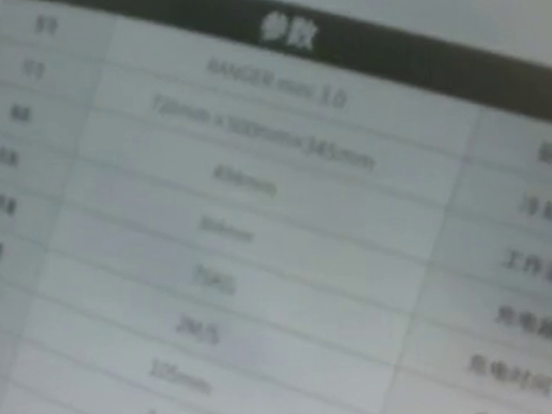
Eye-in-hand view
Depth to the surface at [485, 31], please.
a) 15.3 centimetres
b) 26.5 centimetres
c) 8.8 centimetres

a

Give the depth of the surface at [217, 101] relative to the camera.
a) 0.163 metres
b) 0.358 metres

a

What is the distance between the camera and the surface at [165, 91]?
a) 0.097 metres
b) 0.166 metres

b

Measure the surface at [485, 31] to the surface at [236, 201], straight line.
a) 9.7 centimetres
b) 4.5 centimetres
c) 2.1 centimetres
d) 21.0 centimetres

b

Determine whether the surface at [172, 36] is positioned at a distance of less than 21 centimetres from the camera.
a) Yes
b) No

a

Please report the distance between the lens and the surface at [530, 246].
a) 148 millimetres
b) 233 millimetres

a

